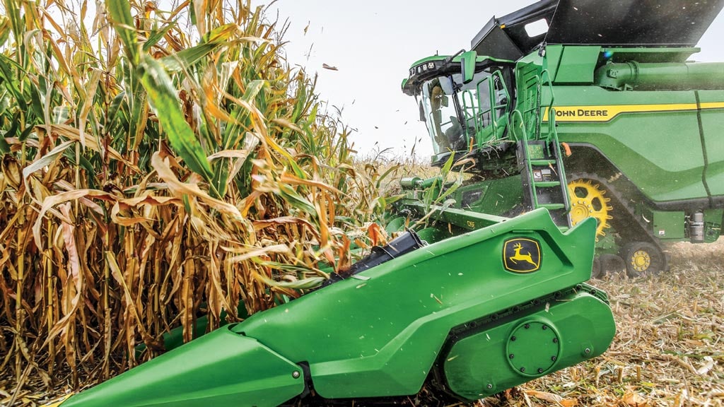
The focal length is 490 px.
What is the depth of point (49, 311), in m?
2.34
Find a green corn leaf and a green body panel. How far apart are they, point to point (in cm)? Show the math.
Green corn leaf: at (173, 117), depth ≈ 177.4 cm
Green body panel: at (416, 306), depth ≈ 223.2 cm
Difference in the image plane ≈ 121.3 cm
Depth difference = 223.2 − 177.4 = 45.8 cm
Distance = √(difference in the image plane² + depth difference²) = √(121.3² + 45.8²) = 129.7 cm
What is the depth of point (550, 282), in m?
2.34
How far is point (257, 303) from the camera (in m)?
2.36
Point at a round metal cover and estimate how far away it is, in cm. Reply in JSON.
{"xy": [533, 348], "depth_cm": 231.6}
